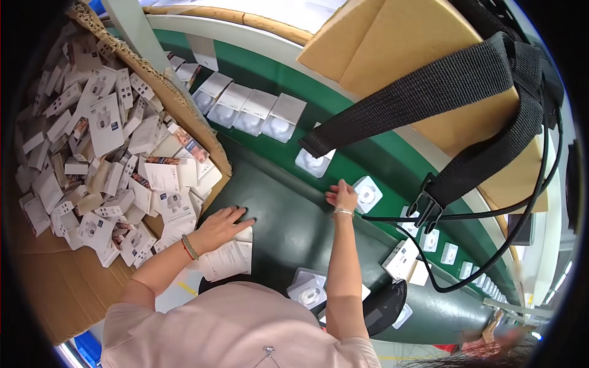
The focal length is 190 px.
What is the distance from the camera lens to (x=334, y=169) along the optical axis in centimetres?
54.8

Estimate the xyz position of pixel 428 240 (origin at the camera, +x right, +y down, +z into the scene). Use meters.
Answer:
(0.504, 0.204, 0.546)

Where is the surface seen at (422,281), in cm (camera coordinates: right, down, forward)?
(48.2, 35.9, 51.2)

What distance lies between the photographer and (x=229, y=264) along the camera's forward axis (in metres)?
0.43

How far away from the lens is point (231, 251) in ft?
1.44

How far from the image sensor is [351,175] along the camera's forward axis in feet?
1.83

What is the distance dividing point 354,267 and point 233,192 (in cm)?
38.0

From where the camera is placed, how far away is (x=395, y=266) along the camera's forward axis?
0.51 metres

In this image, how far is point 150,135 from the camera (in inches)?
14.13

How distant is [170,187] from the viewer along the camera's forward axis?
406 mm

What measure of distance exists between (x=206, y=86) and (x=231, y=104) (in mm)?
130

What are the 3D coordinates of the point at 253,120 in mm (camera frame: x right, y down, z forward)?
(-121, -198, 542)

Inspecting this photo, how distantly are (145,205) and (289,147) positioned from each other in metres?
0.46

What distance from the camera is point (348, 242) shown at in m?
0.39

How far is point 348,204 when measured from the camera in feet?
1.45

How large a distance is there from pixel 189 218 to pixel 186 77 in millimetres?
494

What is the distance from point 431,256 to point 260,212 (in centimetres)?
68.2

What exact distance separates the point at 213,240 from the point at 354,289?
30.9 centimetres
